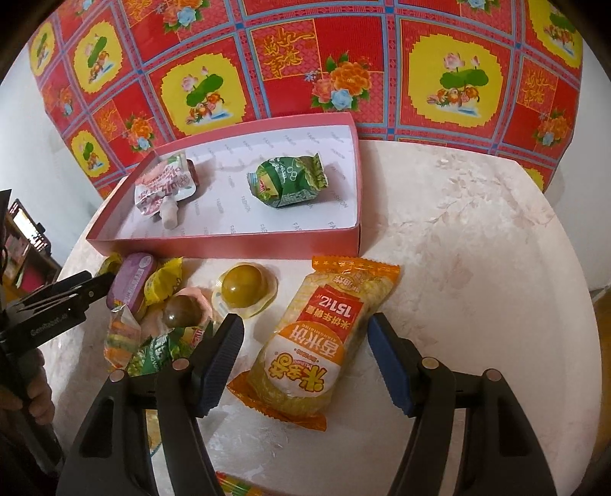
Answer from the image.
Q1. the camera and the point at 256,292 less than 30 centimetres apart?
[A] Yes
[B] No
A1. [A] Yes

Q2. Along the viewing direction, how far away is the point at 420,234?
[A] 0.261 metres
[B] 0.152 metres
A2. [B] 0.152 metres

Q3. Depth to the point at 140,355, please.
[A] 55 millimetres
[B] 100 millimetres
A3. [B] 100 millimetres

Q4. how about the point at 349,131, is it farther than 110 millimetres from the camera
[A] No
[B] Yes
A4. [B] Yes

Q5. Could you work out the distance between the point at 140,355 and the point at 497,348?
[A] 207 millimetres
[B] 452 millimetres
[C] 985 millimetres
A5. [A] 207 millimetres

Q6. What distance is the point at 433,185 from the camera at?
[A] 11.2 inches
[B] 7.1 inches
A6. [B] 7.1 inches

